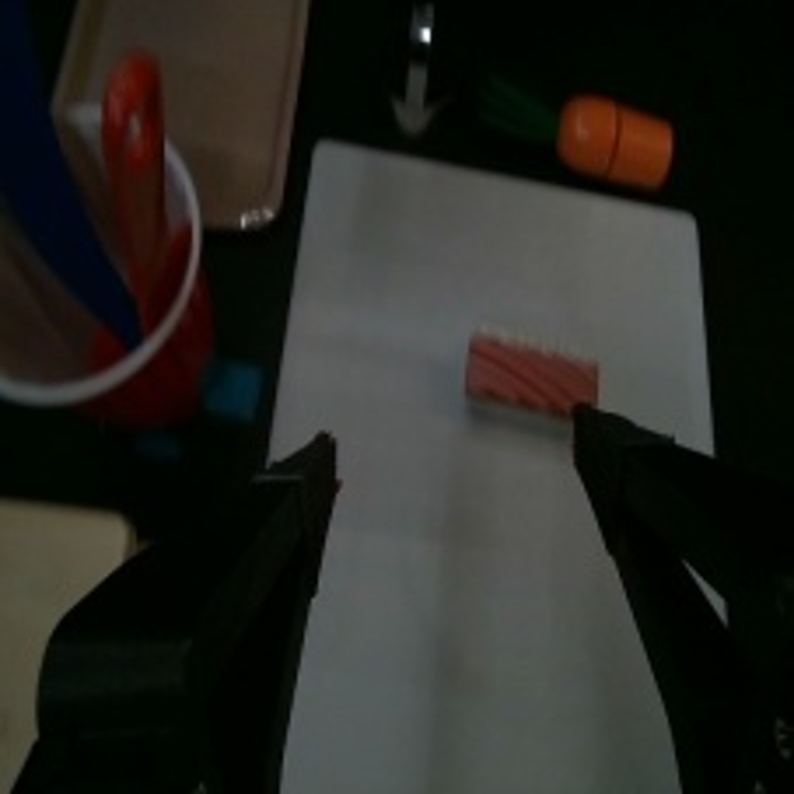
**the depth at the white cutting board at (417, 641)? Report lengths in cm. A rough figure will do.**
~29cm.

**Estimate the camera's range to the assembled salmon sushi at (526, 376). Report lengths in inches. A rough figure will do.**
~12in.

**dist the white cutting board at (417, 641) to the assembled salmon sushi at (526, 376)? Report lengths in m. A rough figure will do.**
~0.12m.

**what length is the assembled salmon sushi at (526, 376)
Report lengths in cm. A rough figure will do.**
~7cm.

